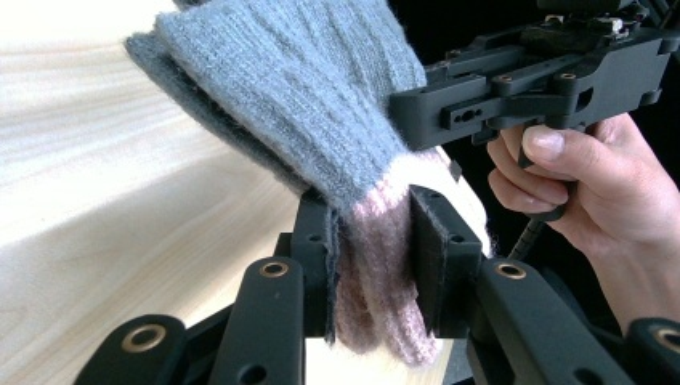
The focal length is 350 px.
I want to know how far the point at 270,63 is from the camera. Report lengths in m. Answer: I'd say 0.088 metres.
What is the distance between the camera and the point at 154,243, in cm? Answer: I'd say 19.0 centimetres.
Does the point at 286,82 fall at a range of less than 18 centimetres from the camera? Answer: yes
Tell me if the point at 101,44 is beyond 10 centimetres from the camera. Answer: yes
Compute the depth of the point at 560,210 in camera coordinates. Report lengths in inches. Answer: It's 8.7 inches away.
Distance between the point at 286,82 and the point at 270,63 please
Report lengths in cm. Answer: It comes to 0.6 centimetres.
